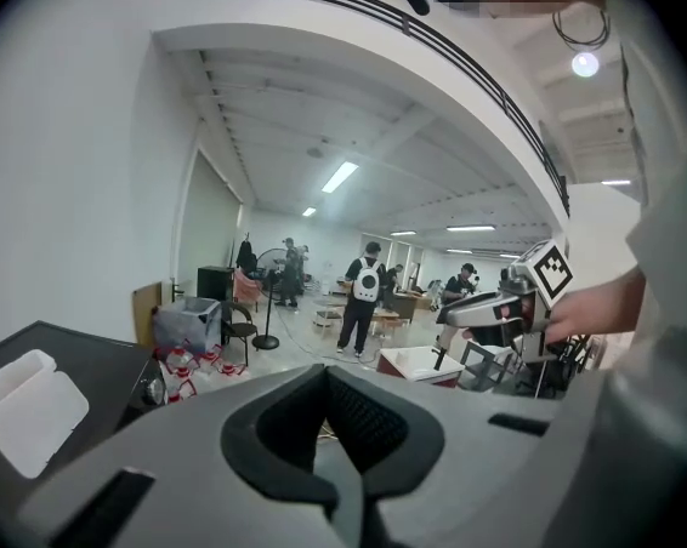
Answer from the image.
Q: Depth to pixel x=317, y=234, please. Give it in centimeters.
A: 563.9cm
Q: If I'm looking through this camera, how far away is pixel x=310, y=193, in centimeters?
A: 440.7cm
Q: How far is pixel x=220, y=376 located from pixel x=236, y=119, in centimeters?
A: 271.7cm
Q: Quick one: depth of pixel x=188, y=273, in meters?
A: 2.145m
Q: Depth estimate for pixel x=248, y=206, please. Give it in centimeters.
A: 502.7cm
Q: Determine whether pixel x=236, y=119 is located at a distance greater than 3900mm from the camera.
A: no
